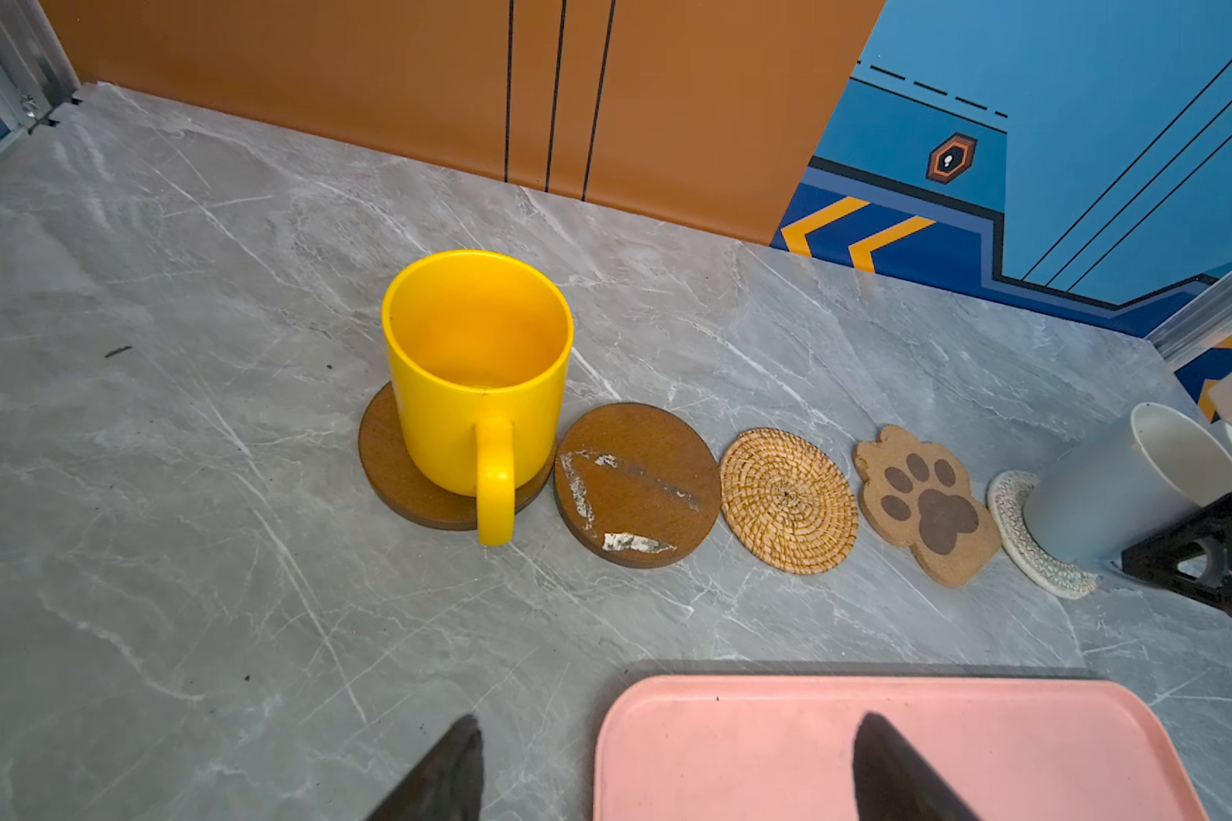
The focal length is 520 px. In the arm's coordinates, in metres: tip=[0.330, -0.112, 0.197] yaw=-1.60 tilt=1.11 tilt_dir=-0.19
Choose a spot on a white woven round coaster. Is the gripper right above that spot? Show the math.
White woven round coaster: at (1066, 580)
Where the gripper would land: (544, 811)
Offset right in the picture: about 0.376 m
Offset up in the picture: about 0.138 m
Picture right, in the arm's axes = (cos(yaw), sin(yaw)) = (cos(-1.60), sin(-1.60)) = (-0.029, -1.000)
Picture up, in the arm's axes = (-sin(yaw), cos(yaw)) = (1.000, -0.029)
Move = offset right * picture right + offset up * picture up = 0.376 * (-0.029, -1.000) + 0.138 * (1.000, -0.029) = (0.127, -0.380) m
New position = tip + move = (0.330, -0.112) + (0.127, -0.380) = (0.457, -0.492) m
Distance to move = sqrt(0.127^2 + (-0.380)^2) = 0.401 m
Lined up (within 0.02 m)? 0.401 >= 0.02, so no
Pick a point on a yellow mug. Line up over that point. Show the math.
Yellow mug: at (477, 318)
Where the gripper would land: (544, 811)
Offset right in the picture: about -0.070 m
Offset up in the picture: about 0.201 m
Picture right, in the arm's axes = (cos(yaw), sin(yaw)) = (cos(-1.60), sin(-1.60)) = (-0.029, -1.000)
Picture up, in the arm's axes = (-sin(yaw), cos(yaw)) = (1.000, -0.029)
Move = offset right * picture right + offset up * picture up = -0.070 * (-0.029, -1.000) + 0.201 * (1.000, -0.029) = (0.203, 0.064) m
New position = tip + move = (0.330, -0.112) + (0.203, 0.064) = (0.533, -0.048) m
Distance to move = sqrt(0.203^2 + 0.064^2) = 0.213 m
Lined up before the move (within 0.02 m)? 0.213 >= 0.02, so no
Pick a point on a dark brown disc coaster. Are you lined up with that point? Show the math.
Dark brown disc coaster: at (636, 465)
Where the gripper would land: (544, 811)
Offset right in the picture: about 0.034 m
Offset up in the picture: about 0.174 m
Picture right, in the arm's axes = (cos(yaw), sin(yaw)) = (cos(-1.60), sin(-1.60)) = (-0.029, -1.000)
Picture up, in the arm's axes = (-sin(yaw), cos(yaw)) = (1.000, -0.029)
Move = offset right * picture right + offset up * picture up = 0.034 * (-0.029, -1.000) + 0.174 * (1.000, -0.029) = (0.173, -0.039) m
New position = tip + move = (0.330, -0.112) + (0.173, -0.039) = (0.503, -0.151) m
Distance to move = sqrt(0.173^2 + (-0.039)^2) = 0.177 m
Lined up (within 0.02 m)? 0.177 >= 0.02, so no
